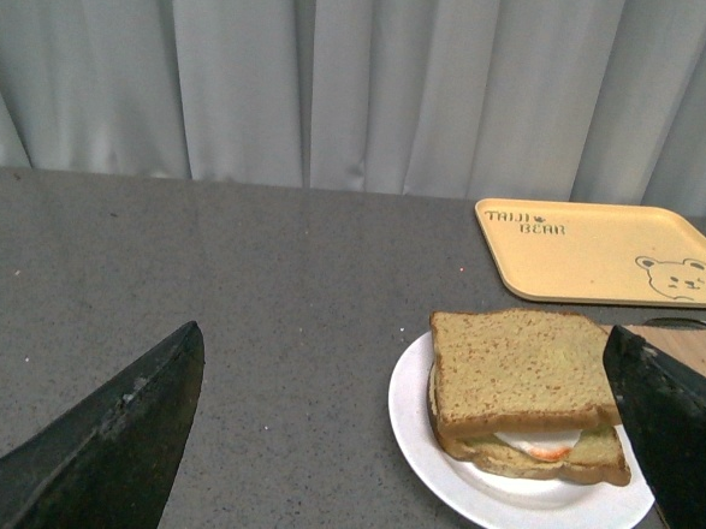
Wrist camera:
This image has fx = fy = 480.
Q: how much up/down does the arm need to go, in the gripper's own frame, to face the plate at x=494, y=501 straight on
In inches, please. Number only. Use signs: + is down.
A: +9.4
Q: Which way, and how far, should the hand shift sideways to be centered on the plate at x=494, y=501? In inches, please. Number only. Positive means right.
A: +3.2
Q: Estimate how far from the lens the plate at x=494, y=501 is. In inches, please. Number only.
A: 12.5
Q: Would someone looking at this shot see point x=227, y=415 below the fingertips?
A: yes
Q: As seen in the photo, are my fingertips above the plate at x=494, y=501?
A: yes
